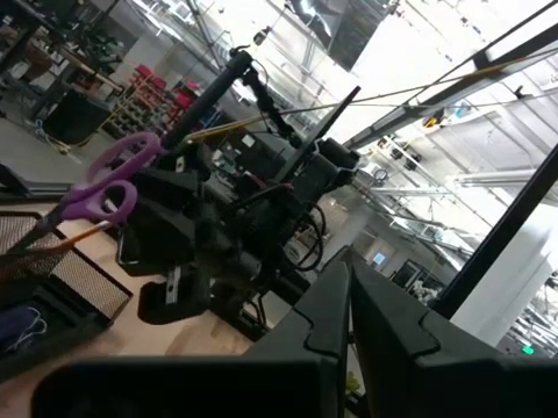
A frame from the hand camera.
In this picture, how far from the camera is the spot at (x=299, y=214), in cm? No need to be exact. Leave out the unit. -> 43
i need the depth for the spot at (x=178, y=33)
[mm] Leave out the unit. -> 4272
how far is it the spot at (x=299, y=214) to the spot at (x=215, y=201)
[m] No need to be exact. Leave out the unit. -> 0.11
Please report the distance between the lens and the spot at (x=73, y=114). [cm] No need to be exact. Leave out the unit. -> 351
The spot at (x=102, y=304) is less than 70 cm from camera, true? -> yes
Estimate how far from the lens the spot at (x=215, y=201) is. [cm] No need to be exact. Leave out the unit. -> 36
